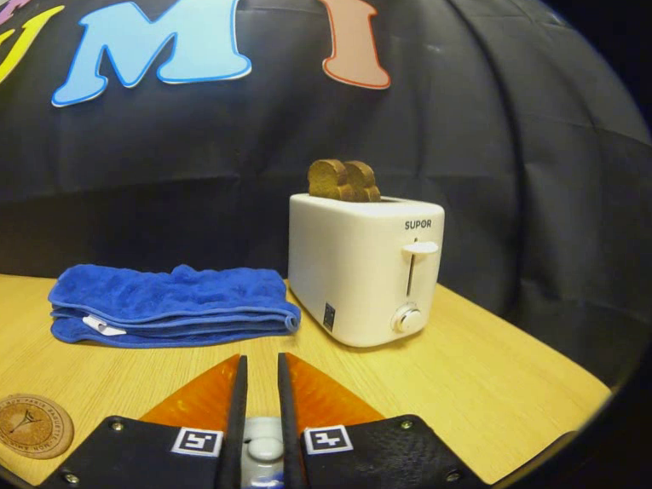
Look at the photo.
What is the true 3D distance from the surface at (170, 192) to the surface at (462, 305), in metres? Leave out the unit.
0.485
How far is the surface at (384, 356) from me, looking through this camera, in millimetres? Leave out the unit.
262
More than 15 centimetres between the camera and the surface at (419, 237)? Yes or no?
yes
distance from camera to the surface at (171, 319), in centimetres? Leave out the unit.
24.6
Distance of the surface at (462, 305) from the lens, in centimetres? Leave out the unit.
37.9
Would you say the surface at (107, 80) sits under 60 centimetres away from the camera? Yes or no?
yes
